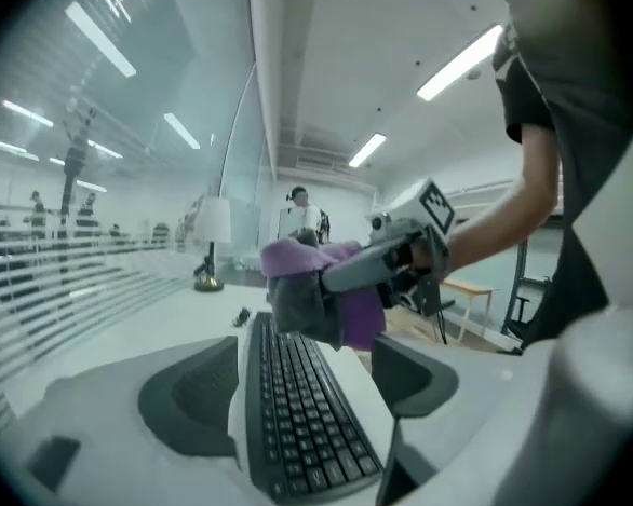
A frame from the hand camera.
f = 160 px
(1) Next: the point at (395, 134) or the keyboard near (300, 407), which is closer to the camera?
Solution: The keyboard near (300, 407).
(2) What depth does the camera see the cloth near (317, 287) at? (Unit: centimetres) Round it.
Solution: About 16 centimetres.
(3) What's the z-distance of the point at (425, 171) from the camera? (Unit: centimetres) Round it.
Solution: About 323 centimetres.
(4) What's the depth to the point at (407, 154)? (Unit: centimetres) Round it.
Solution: About 325 centimetres.
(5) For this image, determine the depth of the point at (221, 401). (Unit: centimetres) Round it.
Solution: About 5 centimetres.
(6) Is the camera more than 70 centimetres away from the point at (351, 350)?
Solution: No.
